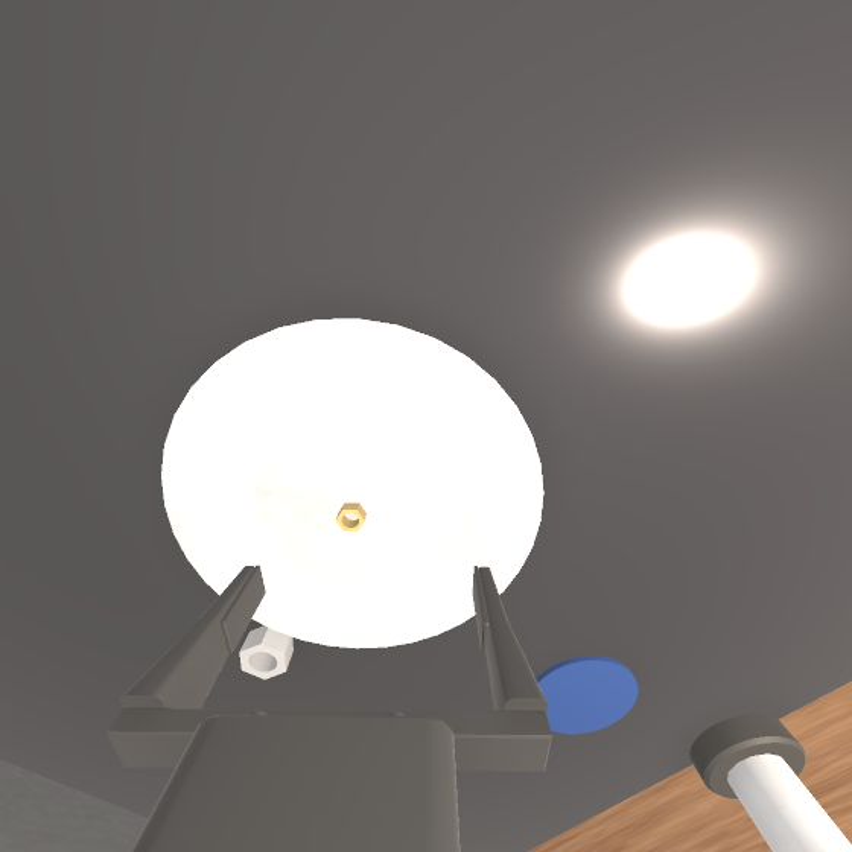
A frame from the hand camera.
The gripper tips — how far from the nut seen at [349, 522], in meters?
=> 0.087
whats the distance gripper tips -> the nut seen at [265, 661]
In meters, please.
=> 0.194
How far off is the coaster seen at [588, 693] from whoever took this picture, in meters?
=> 0.294
How far to the left or right of where the gripper is pointing is the coaster, in meters?
=> 0.160 right
Would the hand remain short of the plate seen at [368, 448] following a 0.1 meters forward move along its axis? (yes/no)
=> no
fingers to pixel [54, 606] how far
In meters, please.
=> 0.278
